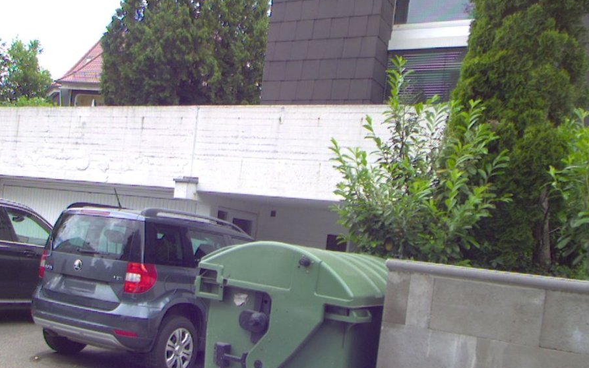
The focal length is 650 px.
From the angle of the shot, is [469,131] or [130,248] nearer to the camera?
[469,131]

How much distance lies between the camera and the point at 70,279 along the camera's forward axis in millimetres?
6191

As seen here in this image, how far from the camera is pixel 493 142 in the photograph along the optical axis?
4.93 meters

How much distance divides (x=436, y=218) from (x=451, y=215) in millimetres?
115

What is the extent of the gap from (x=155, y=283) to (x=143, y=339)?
53cm

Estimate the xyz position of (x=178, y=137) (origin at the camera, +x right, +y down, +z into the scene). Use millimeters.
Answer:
(-1918, -720, 10705)

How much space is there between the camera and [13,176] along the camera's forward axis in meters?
12.2

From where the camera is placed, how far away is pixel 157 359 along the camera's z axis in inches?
237

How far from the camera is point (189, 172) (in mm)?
10534

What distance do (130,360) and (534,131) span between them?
4.80 m

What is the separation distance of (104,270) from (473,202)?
3.36 meters

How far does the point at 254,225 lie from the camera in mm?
12330

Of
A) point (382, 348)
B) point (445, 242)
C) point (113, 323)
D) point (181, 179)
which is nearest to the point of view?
point (382, 348)

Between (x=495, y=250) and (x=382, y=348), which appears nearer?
(x=382, y=348)

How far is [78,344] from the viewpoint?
6735 millimetres

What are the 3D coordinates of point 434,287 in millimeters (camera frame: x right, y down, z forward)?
(684, 496, 3260)

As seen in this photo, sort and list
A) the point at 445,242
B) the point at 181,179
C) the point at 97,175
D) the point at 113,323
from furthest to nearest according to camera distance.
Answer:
the point at 97,175 > the point at 181,179 > the point at 113,323 > the point at 445,242

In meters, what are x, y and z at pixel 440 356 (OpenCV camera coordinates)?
(0.71, 0.81, 3.19)

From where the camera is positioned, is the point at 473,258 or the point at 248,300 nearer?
the point at 248,300

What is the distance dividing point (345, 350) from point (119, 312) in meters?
3.21

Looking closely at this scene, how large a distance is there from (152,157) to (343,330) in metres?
8.03

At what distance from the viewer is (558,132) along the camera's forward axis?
4.97 metres

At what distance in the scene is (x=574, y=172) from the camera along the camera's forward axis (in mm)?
4892
